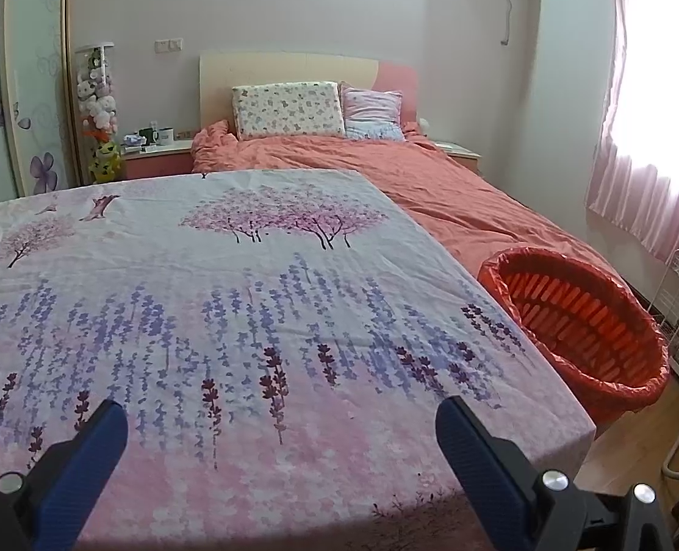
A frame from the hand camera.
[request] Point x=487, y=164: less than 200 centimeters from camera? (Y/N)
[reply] N
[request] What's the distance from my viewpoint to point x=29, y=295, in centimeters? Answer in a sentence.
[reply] From where the picture was taken, point x=29, y=295 is about 26.6 centimeters away.
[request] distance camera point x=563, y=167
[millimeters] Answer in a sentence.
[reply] Looking through the camera, point x=563, y=167 is about 2526 millimeters away.
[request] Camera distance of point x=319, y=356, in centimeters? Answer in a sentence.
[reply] Point x=319, y=356 appears at a camera distance of 25.7 centimeters.
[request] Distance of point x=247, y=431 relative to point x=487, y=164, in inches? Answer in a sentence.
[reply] From point x=487, y=164 to point x=247, y=431 it is 133.1 inches.
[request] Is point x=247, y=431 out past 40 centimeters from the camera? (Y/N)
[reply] N
